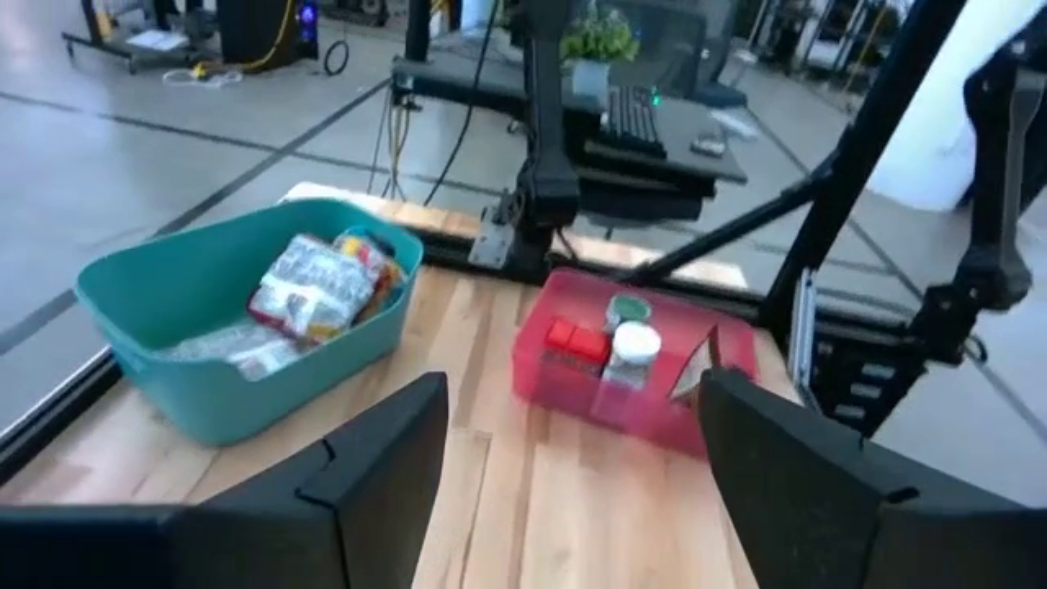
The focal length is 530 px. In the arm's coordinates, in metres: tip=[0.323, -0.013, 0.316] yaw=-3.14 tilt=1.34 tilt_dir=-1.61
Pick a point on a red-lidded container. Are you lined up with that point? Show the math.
Red-lidded container: pixel (553, 383)
Spot straight below the gripper: below the picture
Gap right in the picture ~ 0.062 m
Gap up in the picture ~ 0.325 m
Picture right, in the arm's axes = (cos(yaw), sin(yaw)) = (cos(-3.14), sin(-3.14)) = (-1.000, -0.002)
Picture up, in the arm's axes = (-sin(yaw), cos(yaw)) = (0.002, -1.000)
Move = gap right * picture right + gap up * picture up = 0.062 * (-1.000, -0.002) + 0.325 * (0.002, -1.000) = (-0.061, -0.325) m
New position = tip + move = (0.323, -0.013) + (-0.061, -0.325) = (0.262, -0.338) m
Distance to move = sqrt((-0.061)**2 + (-0.325)**2) = 0.331 m
Lined up (within 0.02 m)? 0.331 >= 0.02, so no
